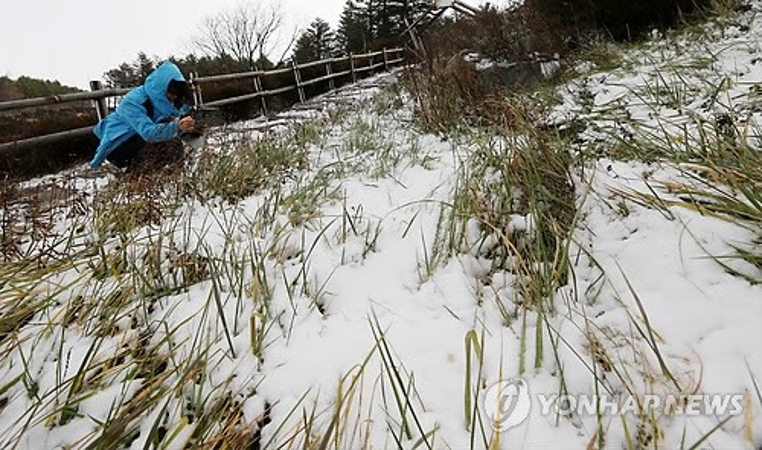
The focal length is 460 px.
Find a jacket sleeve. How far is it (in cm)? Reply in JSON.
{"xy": [148, 124], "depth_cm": 348.9}
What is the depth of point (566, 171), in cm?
206.0
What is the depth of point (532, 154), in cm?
215.0
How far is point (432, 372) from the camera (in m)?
1.425
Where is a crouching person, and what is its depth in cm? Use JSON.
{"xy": [147, 121], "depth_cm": 348.2}
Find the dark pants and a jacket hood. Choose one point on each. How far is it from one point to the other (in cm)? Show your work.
Dark pants: at (145, 153), depth ≈ 329.7 cm
Jacket hood: at (160, 87), depth ≈ 350.6 cm
Offset across the image ≈ 53.3 cm
Depth offset = 350.6 − 329.7 = 20.9 cm
Total distance = √(offset across the image² + depth offset²) = √(53.3² + 20.9²) = 57.3 cm
